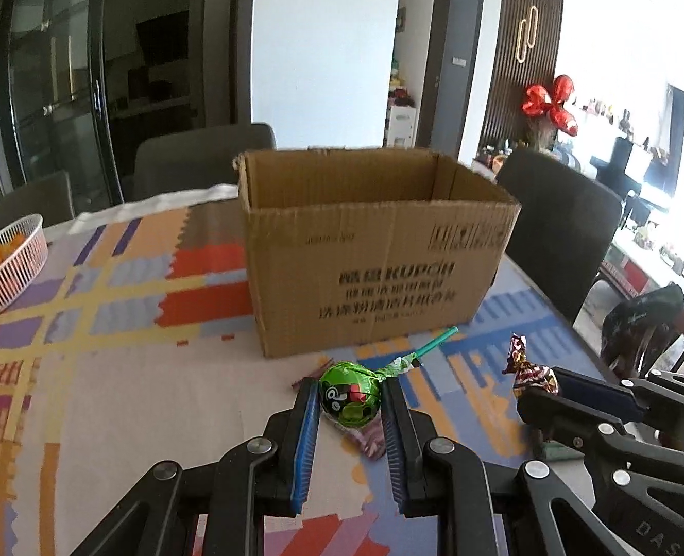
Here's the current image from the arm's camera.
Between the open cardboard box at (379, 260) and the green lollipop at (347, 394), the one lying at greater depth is the open cardboard box.
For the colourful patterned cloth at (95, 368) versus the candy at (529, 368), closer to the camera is the candy.
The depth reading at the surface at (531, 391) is 4.6 inches.
